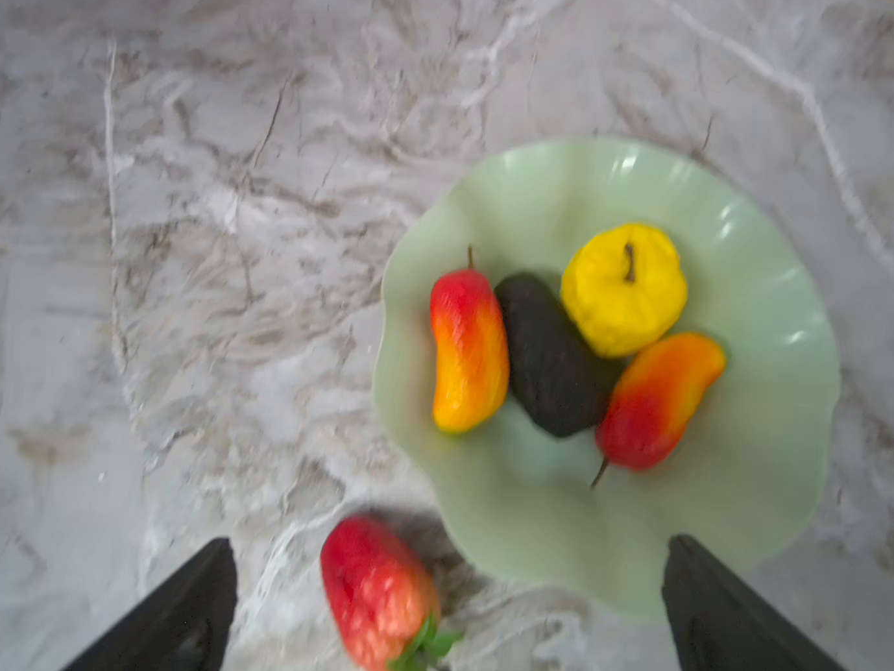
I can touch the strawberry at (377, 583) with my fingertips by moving 3.4 cm to the left, 11.5 cm down and 6.9 cm forward.
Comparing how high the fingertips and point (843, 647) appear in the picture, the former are higher.
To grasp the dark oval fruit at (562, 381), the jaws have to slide right.
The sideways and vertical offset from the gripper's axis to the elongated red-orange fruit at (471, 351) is 1.2 cm to the right and 3.0 cm down.
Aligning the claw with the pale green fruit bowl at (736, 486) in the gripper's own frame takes 13.7 cm to the right and 7.7 cm down.
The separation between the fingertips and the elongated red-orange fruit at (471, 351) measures 13.1 cm.
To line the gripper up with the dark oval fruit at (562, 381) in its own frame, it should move 5.9 cm to the right and 4.5 cm down.
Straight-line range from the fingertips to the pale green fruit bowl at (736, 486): 18.0 cm.
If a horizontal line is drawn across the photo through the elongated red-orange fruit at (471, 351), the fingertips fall below it.
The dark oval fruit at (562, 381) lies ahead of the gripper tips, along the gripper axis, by 12.3 cm.
